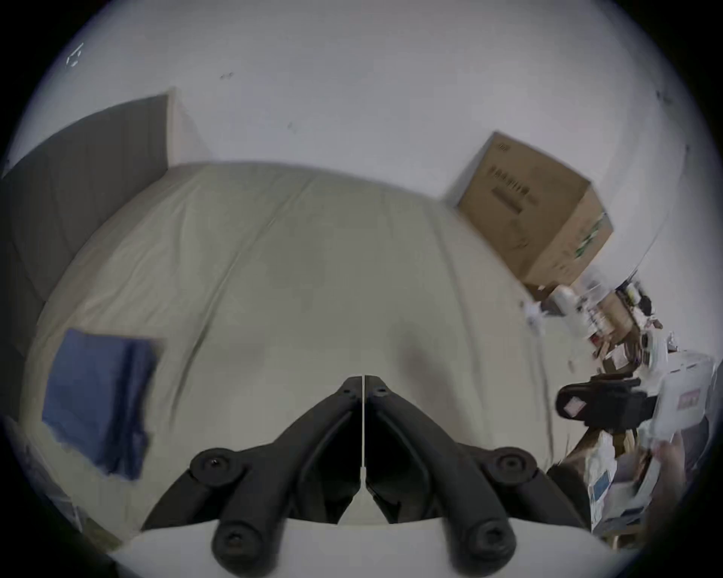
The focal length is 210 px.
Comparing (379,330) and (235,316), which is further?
(379,330)

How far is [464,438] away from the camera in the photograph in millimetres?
250

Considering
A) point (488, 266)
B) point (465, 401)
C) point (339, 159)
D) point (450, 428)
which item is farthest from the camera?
point (339, 159)

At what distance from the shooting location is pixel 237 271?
33.3cm

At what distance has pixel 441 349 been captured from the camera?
1.166ft

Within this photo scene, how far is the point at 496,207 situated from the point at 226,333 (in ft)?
3.547

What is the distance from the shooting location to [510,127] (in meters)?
0.723

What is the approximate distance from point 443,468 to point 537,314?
71.5 cm

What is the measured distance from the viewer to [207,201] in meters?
0.448

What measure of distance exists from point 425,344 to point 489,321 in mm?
225

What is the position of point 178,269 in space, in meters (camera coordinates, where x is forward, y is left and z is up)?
(0.292, 0.330, 0.037)

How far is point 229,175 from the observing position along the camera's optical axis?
23.05 inches

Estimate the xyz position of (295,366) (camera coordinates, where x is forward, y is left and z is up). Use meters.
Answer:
(0.262, 0.087, -0.101)

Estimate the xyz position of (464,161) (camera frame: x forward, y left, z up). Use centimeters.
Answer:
(89.3, -53.0, 66.2)

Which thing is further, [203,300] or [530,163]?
[530,163]

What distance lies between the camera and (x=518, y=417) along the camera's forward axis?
293mm

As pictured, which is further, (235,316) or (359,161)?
(359,161)

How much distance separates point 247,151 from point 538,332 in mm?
1279

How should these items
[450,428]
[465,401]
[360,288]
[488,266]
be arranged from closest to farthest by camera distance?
[450,428], [465,401], [360,288], [488,266]

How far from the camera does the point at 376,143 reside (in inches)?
31.50

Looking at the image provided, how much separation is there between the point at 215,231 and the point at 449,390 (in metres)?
0.548

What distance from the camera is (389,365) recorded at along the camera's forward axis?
0.307 m

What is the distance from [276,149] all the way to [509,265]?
1.101 metres
